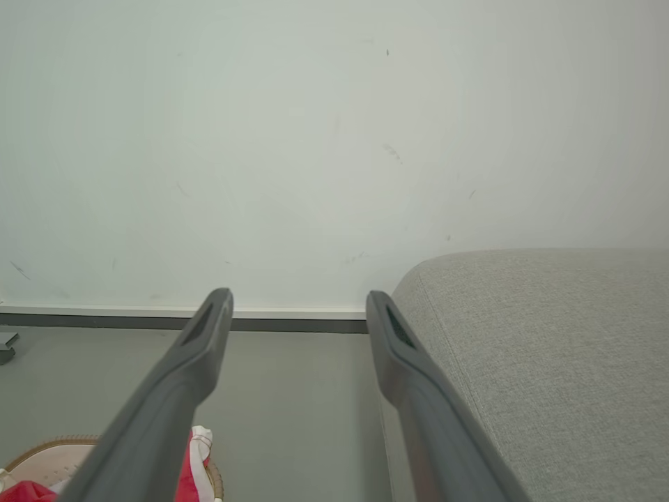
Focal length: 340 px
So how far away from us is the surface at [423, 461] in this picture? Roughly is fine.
about 6 cm
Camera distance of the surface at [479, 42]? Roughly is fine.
about 59 cm
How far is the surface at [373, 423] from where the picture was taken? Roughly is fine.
about 61 cm
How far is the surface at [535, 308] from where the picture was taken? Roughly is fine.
about 34 cm
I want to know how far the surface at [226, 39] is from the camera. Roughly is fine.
about 58 cm
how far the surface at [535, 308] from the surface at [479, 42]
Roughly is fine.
about 46 cm
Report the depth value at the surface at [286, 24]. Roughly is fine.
about 57 cm
